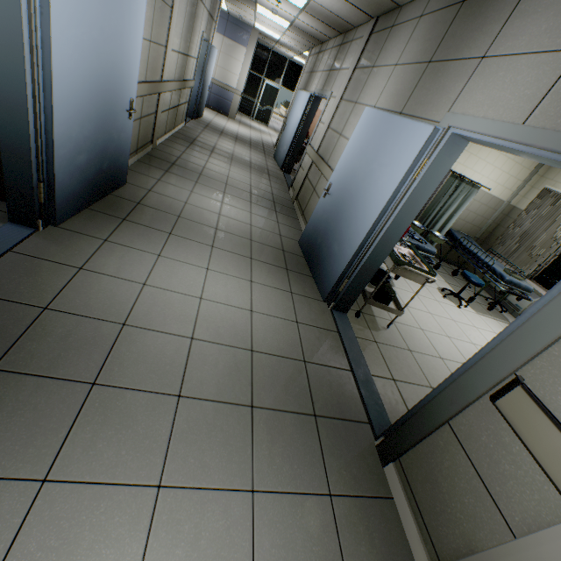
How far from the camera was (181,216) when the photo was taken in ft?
12.3

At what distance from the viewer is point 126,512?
1.30 metres

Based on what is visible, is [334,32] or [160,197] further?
[334,32]

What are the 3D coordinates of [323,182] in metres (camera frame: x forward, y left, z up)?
(4.83, -0.73, 1.68)

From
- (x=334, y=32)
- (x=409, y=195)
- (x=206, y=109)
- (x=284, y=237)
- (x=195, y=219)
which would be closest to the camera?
(x=409, y=195)

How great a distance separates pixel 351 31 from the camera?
567 cm

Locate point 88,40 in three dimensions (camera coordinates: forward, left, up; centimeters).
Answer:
(217, 149, 185)

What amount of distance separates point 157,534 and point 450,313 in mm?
4965

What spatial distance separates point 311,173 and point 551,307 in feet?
16.0

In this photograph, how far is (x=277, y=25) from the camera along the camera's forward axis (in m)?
8.52

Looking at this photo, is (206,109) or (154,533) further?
(206,109)

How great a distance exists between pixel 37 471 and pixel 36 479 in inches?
1.5

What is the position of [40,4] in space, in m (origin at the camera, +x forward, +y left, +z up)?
(1.75, 1.49, 1.72)

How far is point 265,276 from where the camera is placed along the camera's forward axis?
3379 millimetres

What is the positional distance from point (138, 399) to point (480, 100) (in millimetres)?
3181

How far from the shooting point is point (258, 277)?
3303 mm

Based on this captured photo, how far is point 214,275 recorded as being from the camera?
9.81ft

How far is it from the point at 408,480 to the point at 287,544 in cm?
88

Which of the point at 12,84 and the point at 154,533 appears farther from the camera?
the point at 12,84

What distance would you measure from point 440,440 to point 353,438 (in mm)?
620

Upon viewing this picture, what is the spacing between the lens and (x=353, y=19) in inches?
199

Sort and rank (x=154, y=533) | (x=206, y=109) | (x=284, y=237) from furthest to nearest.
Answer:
(x=206, y=109), (x=284, y=237), (x=154, y=533)

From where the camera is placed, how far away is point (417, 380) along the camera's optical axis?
116 inches
